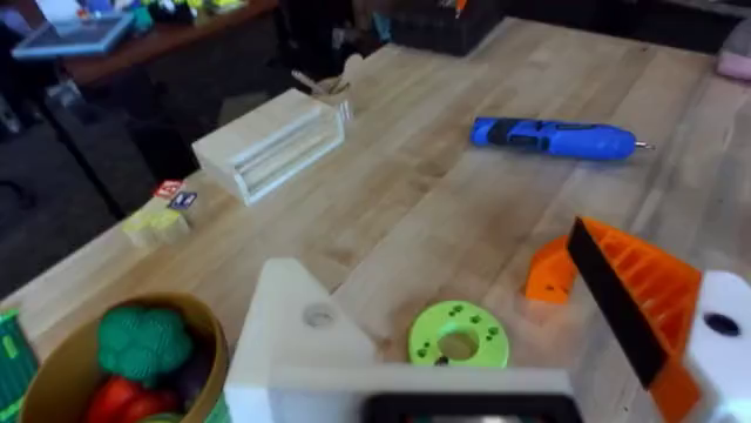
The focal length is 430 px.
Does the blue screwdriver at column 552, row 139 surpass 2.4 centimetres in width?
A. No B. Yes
B. Yes
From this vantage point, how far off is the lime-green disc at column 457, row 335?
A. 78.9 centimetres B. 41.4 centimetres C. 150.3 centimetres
B. 41.4 centimetres
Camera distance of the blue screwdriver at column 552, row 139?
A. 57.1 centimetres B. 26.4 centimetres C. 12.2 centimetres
A. 57.1 centimetres
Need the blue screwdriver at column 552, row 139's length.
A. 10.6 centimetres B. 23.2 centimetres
B. 23.2 centimetres
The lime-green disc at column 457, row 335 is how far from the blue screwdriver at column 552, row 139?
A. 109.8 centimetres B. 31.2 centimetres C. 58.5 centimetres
B. 31.2 centimetres
